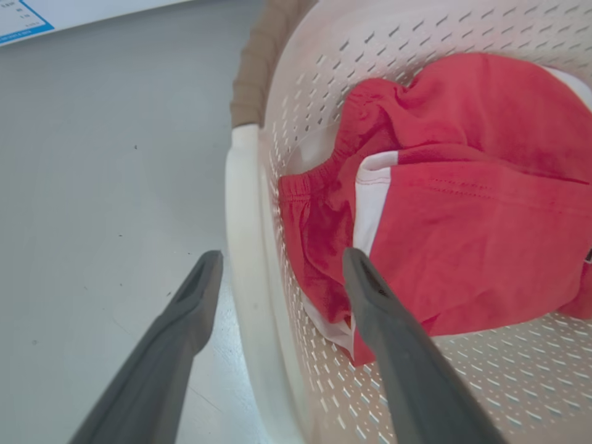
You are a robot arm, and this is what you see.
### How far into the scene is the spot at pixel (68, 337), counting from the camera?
The camera is 25.7 centimeters from the spot at pixel (68, 337).

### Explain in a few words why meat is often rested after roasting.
So it keeps its juices when cut.

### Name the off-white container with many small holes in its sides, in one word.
Basket

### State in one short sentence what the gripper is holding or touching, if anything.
The gripper's fingers are open on either side of the basket's rim, and it doesn't appear to be holding anything.

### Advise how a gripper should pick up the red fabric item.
Pinch a raised fold and lift gently.

